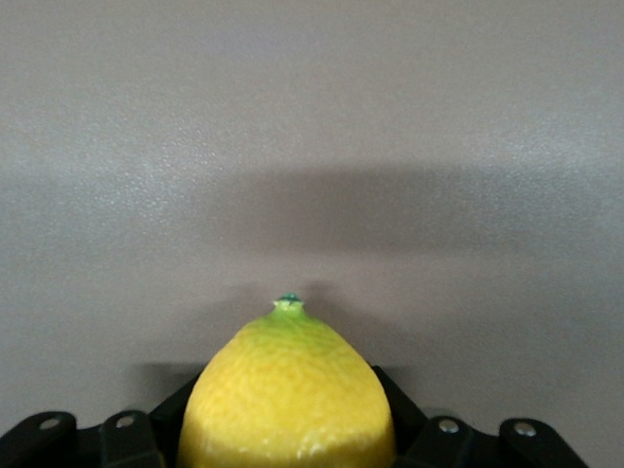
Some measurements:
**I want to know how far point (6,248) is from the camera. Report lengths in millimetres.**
Approximately 141 mm.

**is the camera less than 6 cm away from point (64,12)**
no

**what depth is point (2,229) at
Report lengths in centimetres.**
Point (2,229) sits about 14 cm away.

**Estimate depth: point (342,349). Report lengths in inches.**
About 5 in.

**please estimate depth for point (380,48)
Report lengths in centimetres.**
Estimated at 14 cm.

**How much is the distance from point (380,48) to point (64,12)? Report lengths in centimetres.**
That's roughly 10 cm.

